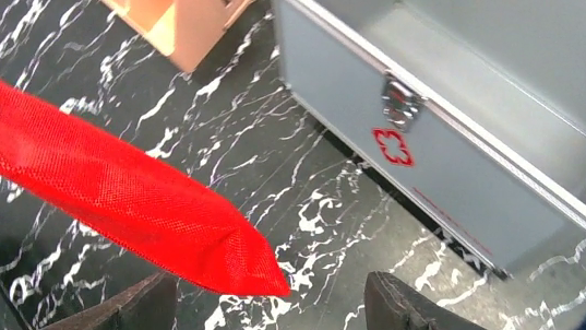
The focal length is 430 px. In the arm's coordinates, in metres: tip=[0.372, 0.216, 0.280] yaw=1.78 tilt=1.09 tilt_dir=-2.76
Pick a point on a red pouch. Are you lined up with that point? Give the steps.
Red pouch: at (135, 200)
Spot straight below the gripper: (362, 298)
Offset right in the image ≈ -0.054 m
Offset up in the image ≈ 0.030 m
Image right, in the arm's axes = (cos(yaw), sin(yaw)) = (cos(1.78), sin(1.78)) = (-0.208, 0.978)
Image up, in the arm's axes = (-sin(yaw), cos(yaw)) = (-0.978, -0.208)
Move = offset right × image right + offset up × image up = -0.054 × (-0.208, 0.978) + 0.030 × (-0.978, -0.208) = (-0.018, -0.059) m
Goal = tip + move = (0.372, 0.216) + (-0.018, -0.059) = (0.354, 0.157) m
Length of the move = √((-0.018)² + (-0.059)²) = 0.062 m
Lined up (within 0.02 m)? 0.062 ≥ 0.02, so no
